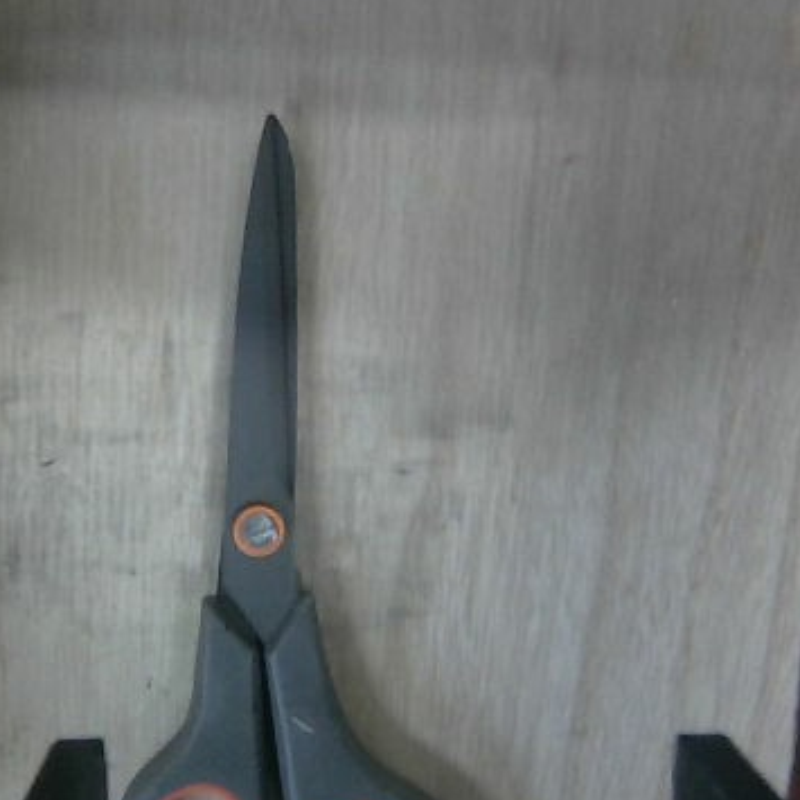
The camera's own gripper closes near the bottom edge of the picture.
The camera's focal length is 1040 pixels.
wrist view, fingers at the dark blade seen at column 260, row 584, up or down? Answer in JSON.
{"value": "up"}
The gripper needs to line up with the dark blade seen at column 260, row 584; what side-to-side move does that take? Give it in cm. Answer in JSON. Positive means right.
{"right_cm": -2.1}
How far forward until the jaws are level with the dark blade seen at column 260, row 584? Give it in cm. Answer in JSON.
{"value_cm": 5.6}
